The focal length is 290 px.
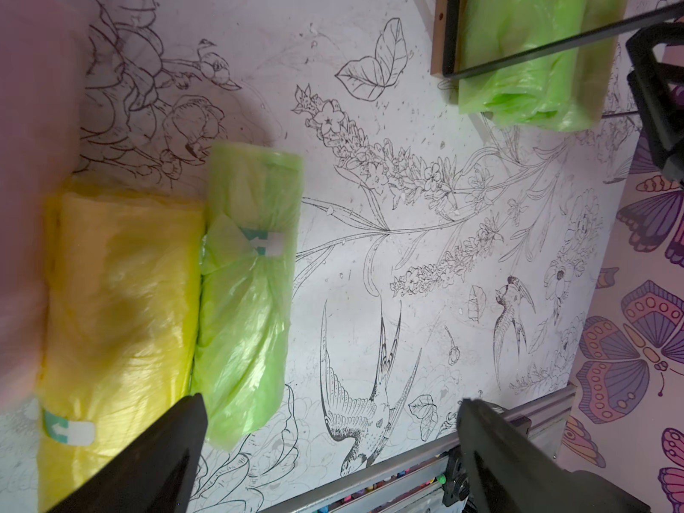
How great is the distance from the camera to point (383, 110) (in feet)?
0.678

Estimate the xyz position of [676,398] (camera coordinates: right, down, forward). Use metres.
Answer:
(0.544, 0.216, 0.490)

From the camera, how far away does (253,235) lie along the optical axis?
0.123 meters

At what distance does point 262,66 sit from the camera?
15.7cm

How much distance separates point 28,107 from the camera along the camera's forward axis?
85 mm

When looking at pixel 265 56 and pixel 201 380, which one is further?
pixel 265 56

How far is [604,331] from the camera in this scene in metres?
0.567

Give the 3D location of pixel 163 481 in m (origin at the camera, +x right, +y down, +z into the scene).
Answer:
(-0.046, 0.055, 0.074)

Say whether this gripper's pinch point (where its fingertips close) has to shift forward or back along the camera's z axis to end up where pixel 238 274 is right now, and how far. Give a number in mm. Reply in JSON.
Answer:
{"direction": "forward", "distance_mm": 29}

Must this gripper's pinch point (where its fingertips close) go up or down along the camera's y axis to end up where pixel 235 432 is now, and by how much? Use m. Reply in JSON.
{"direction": "down", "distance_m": 0.030}

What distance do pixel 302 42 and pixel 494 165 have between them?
22.0 centimetres

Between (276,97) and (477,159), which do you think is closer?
(276,97)

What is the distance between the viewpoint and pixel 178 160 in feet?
0.472

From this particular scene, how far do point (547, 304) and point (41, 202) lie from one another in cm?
53.9

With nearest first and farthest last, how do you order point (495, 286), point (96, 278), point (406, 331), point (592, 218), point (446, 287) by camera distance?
point (96, 278), point (406, 331), point (446, 287), point (495, 286), point (592, 218)

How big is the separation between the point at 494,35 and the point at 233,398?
0.254 m

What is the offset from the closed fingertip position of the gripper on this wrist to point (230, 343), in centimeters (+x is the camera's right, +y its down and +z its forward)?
(-4.8, -1.3, 3.2)

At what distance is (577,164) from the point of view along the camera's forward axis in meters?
0.400

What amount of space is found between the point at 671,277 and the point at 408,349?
0.542 m

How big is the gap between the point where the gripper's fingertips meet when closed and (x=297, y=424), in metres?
0.149

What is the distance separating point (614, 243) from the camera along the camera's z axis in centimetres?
56.3

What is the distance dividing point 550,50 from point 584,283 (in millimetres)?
478

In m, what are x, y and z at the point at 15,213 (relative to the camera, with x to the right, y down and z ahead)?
(-0.103, -0.013, 0.087)

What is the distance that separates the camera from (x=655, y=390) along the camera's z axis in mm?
509

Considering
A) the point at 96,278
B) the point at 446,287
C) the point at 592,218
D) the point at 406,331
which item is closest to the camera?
the point at 96,278

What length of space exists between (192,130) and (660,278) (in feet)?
2.397

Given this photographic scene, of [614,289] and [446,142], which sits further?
[614,289]
